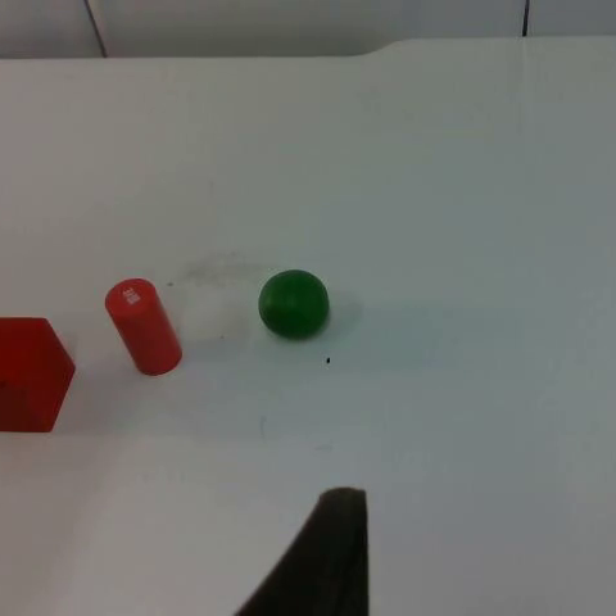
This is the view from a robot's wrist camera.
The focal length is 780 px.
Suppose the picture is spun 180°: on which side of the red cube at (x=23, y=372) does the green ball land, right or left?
Left.
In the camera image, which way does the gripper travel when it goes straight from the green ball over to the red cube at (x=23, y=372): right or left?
Left.
